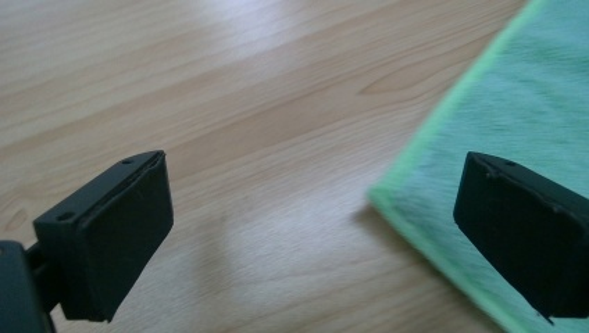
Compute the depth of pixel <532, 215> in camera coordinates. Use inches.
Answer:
2.6 in
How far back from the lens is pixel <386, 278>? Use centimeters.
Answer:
10.9 cm
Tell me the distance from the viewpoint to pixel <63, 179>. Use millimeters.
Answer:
129 mm
